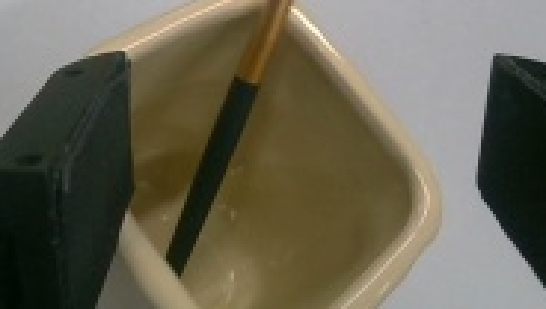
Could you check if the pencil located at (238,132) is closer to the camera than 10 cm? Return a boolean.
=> False
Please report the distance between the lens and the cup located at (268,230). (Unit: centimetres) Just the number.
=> 22.5
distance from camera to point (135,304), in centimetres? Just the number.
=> 13.2
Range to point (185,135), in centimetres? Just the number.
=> 20.7
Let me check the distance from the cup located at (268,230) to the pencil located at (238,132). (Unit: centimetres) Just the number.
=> 6.7
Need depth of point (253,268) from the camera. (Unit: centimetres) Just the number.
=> 23.7
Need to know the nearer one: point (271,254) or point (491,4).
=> point (271,254)
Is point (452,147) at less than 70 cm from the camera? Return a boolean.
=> True
